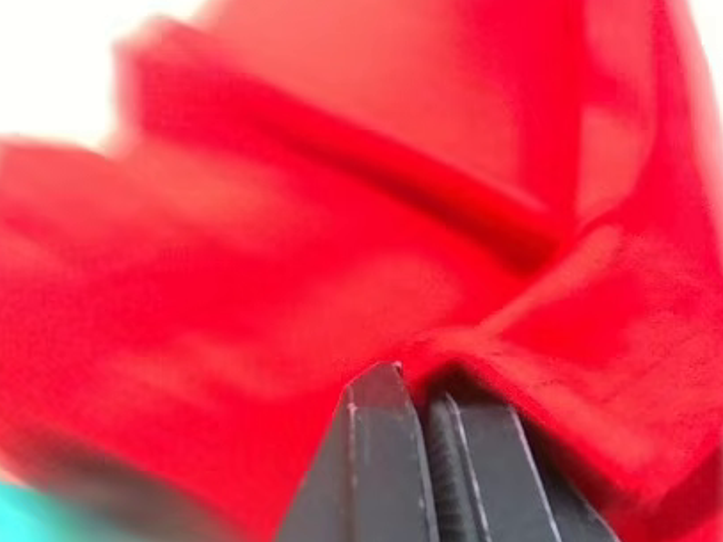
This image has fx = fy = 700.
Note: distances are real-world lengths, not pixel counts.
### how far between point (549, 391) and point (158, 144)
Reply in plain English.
The 3D distance between point (549, 391) and point (158, 144) comes to 0.17m.

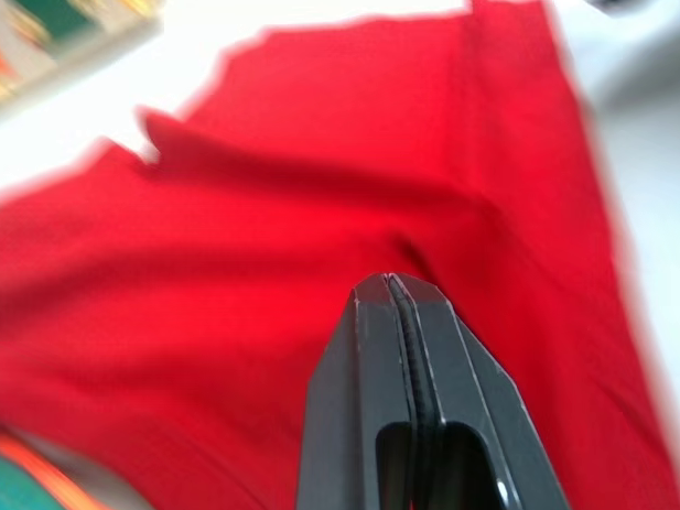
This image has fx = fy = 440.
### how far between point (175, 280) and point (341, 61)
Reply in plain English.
The 3D distance between point (175, 280) and point (341, 61) comes to 0.19m.

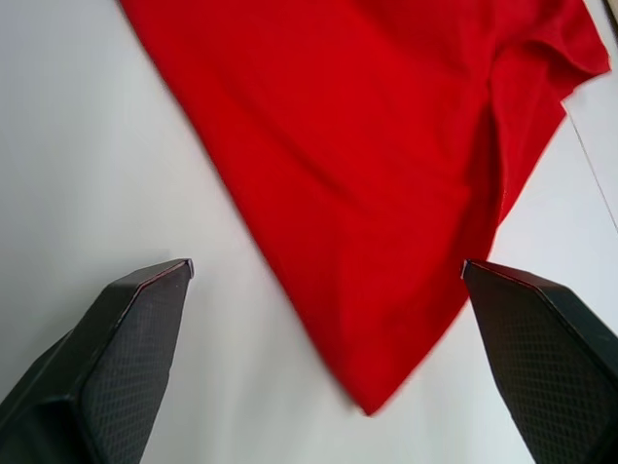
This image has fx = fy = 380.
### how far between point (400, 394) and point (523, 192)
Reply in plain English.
The 3D distance between point (400, 394) and point (523, 192) comes to 0.16m.

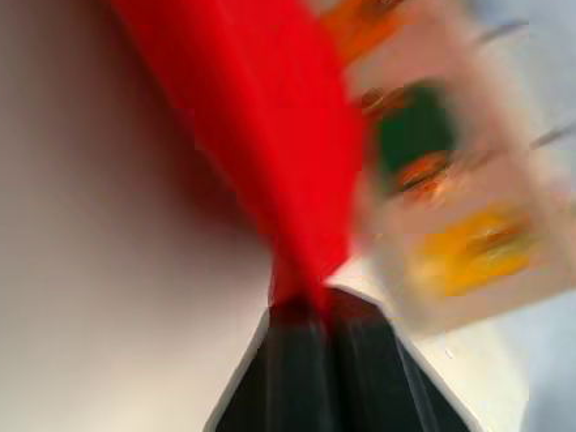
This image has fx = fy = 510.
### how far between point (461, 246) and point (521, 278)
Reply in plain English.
The 3D distance between point (461, 246) and point (521, 278) comes to 0.05m.

